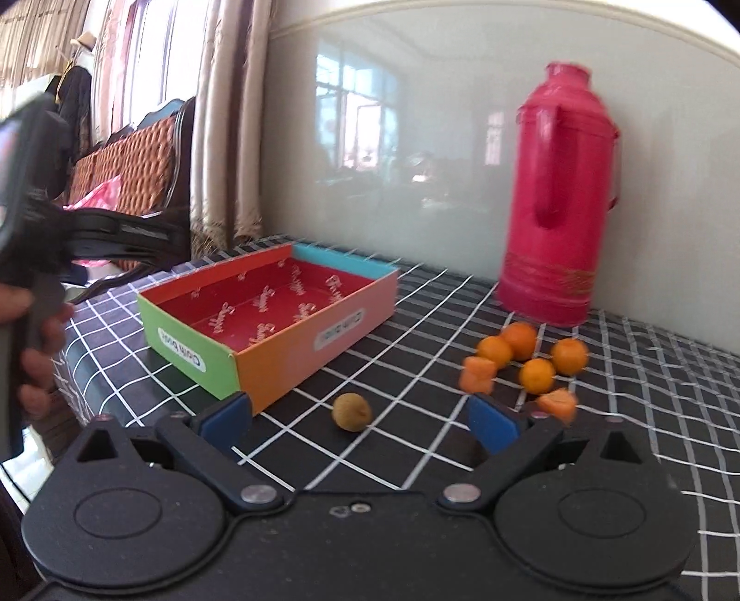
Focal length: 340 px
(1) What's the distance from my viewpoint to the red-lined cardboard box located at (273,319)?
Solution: 371mm.
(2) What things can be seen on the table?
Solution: An open colorful box, a thermos, a small brown round item, small orange fruits and orange chunks
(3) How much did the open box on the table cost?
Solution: The photo doesn't show what the box cost, so I can't tell.
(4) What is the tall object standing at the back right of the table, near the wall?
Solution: A pinkish-red thermos
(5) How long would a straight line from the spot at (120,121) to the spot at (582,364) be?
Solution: 2081mm.
